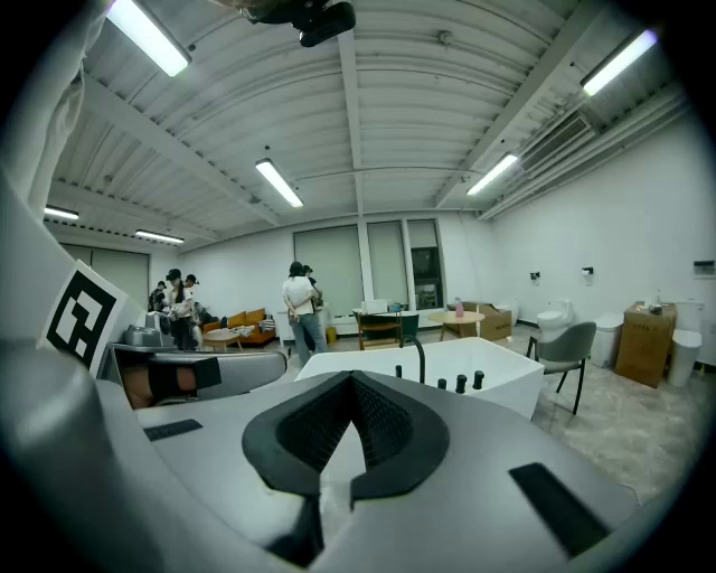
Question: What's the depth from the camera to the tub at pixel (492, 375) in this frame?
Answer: about 0.93 metres

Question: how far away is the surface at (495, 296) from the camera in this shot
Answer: about 3.16 metres

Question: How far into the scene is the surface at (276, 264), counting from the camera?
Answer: about 3.46 metres

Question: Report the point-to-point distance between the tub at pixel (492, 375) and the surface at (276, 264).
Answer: about 3.86 metres

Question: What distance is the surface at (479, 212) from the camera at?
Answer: about 3.21 metres

